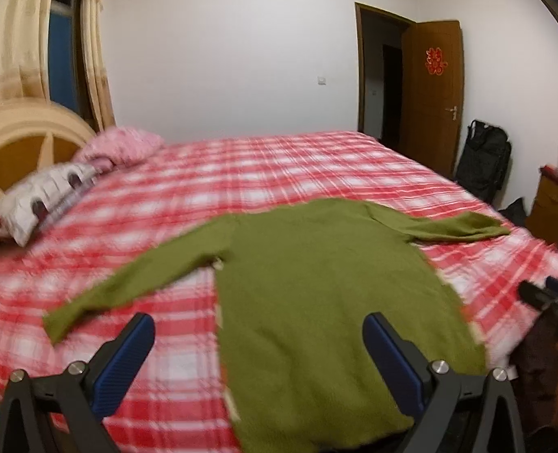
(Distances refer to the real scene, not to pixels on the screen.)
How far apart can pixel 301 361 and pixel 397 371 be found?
0.23m

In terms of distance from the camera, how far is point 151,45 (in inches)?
58.46

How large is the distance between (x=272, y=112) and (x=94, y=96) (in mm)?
1580

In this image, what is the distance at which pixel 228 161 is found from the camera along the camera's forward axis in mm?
1012

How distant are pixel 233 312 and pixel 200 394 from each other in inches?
5.04

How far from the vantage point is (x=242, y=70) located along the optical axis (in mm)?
1931

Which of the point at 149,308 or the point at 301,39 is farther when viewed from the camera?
the point at 301,39

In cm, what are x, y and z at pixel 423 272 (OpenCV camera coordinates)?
(27.0, 8.0, 40.0)

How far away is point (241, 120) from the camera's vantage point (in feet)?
7.03

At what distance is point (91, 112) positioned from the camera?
1.27m

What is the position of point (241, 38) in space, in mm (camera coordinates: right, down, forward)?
(-293, -1723, 1769)

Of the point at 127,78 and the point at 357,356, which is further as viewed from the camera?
the point at 127,78

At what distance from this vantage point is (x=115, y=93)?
1.54 meters

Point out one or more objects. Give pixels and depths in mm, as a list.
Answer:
- red plaid bed (264,177): 849 mm
- green long-sleeved sweater (325,299): 362 mm

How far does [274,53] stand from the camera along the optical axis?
76.33 inches

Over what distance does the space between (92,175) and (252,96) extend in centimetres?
165.9

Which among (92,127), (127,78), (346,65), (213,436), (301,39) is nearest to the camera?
(213,436)

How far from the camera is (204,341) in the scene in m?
0.30
